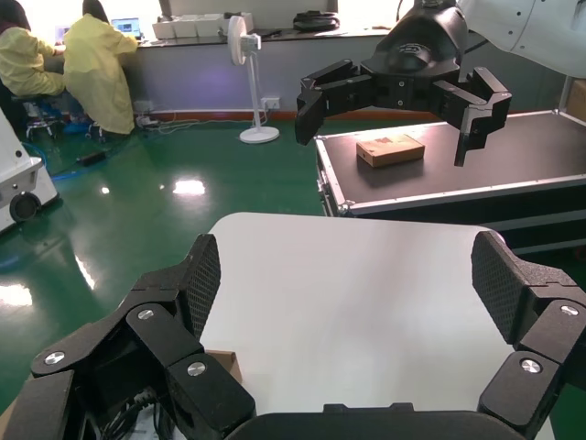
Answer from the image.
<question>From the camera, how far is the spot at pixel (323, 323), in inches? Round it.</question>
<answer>Approximately 24 in.</answer>
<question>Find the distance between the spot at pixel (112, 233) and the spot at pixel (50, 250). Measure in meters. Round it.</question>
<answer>Approximately 0.31 m.</answer>
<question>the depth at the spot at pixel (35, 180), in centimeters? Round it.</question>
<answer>Approximately 255 cm.</answer>
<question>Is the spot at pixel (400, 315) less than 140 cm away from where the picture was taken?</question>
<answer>Yes.</answer>
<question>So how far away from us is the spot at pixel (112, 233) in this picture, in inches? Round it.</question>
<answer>Approximately 92 in.</answer>
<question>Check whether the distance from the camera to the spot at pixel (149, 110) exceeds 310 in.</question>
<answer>No.</answer>
